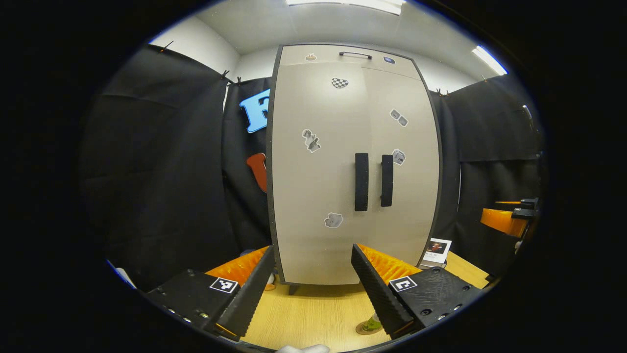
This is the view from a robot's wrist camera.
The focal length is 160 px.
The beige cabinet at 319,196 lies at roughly 0.38 m from the camera.
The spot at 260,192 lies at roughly 1.00 m from the camera.
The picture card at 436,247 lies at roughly 0.55 m from the camera.
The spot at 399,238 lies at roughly 0.40 m from the camera.
